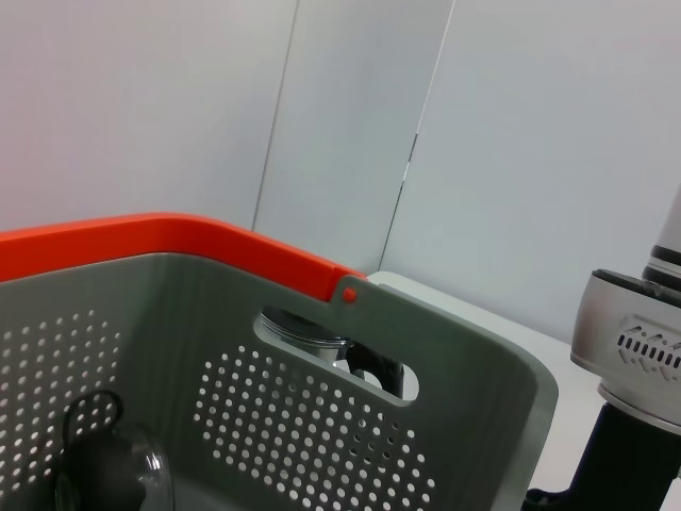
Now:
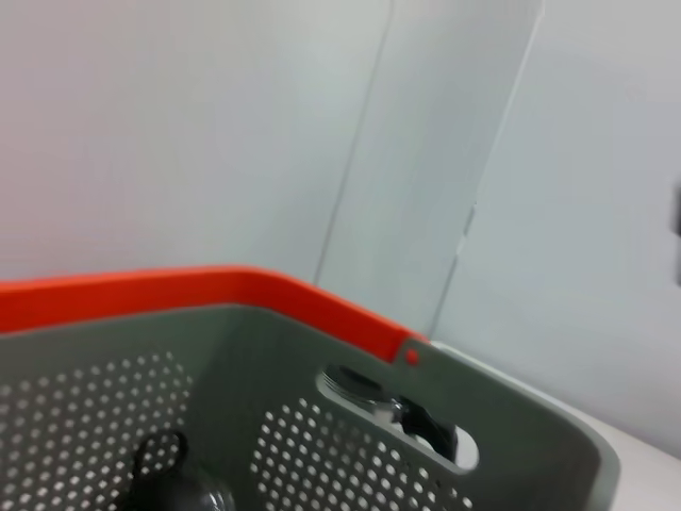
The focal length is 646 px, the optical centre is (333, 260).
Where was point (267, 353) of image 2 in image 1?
[200, 302]
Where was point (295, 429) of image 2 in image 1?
[236, 376]
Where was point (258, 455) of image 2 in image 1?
[199, 404]
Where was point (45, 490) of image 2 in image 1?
out of view
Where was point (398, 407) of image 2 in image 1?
[342, 343]
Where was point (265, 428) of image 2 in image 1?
[205, 378]
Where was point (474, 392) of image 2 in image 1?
[412, 326]
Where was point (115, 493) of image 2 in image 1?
[48, 457]
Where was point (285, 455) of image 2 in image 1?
[228, 402]
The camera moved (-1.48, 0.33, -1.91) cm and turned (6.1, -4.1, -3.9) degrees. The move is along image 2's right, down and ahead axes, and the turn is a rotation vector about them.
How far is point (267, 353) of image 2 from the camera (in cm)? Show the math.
Same point in image 1: (200, 302)
Lens distortion: small
Without the rotation = (200, 302) rotated by (-6.1, 4.1, 3.9) degrees = (241, 363)
Disparity in x = 241 - 267 = -26 px
Pixels from centre = 241 - 333 = -92 px
Depth = (focal length * move right - pixels from centre * move ahead) / disparity = (646 * (-1.48) - (-92) * (-1.91)) / (-26) = (-956.08 - 175.72) / (-26) = -1131.8 / (-26) = 43.5 cm
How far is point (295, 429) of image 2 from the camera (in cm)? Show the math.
Same point in image 1: (236, 376)
Lens distortion: small
Without the rotation = (236, 376) rotated by (-6.1, 4.1, 3.9) degrees = (271, 442)
Disparity in x = 271 - 295 = -24 px
Pixels from centre = 271 - 333 = -62 px
Depth = (focal length * move right - pixels from centre * move ahead) / disparity = (646 * (-1.48) - (-62) * (-1.91)) / (-24) = (-956.08 - 118.42) / (-24) = -1074.5 / (-24) = 44.8 cm
